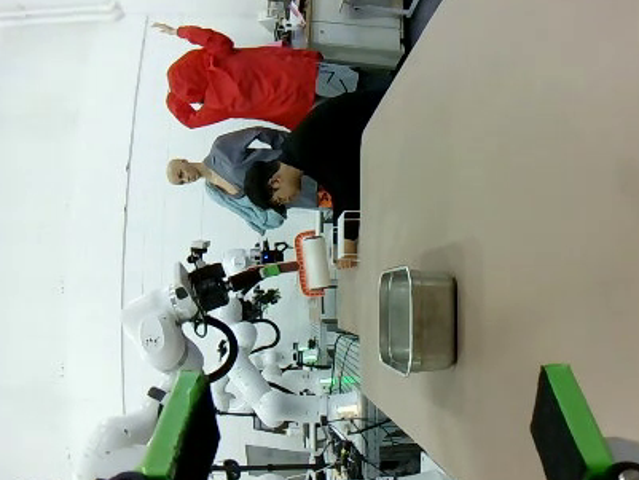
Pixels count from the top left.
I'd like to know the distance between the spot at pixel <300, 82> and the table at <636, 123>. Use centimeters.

317.3 cm

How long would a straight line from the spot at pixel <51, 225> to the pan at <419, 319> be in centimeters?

464.0 cm

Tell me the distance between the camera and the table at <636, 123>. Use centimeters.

31.0 cm

